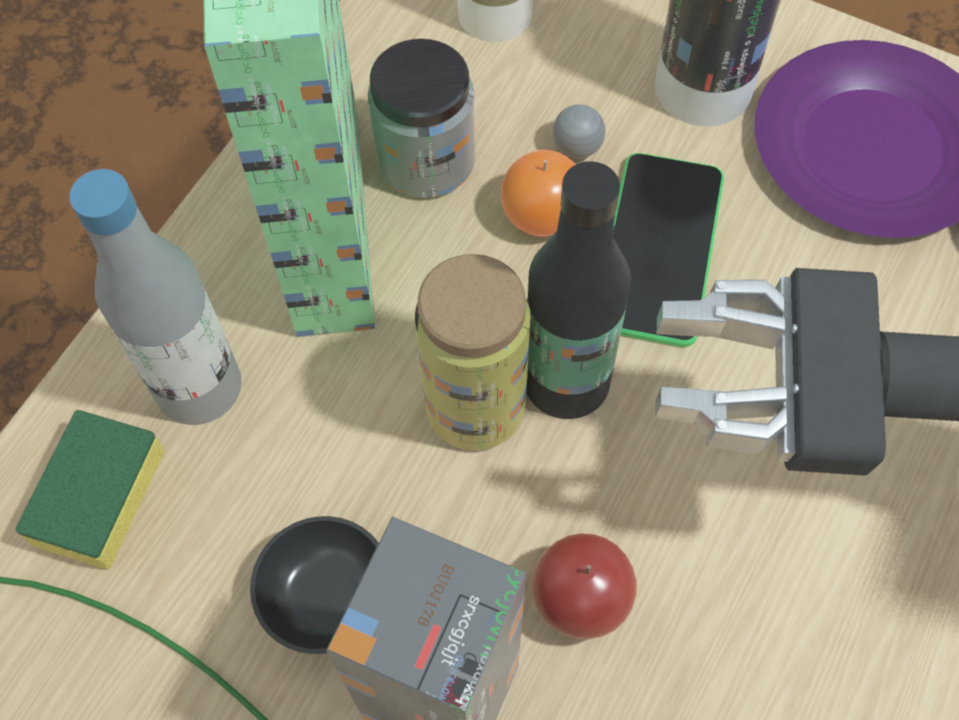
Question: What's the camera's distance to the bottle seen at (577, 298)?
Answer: About 67.4 centimeters.

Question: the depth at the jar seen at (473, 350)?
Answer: About 67.0 centimeters.

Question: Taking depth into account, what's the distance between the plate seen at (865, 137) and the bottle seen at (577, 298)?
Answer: About 35.9 centimeters.

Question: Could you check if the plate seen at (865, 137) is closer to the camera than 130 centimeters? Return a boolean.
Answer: True

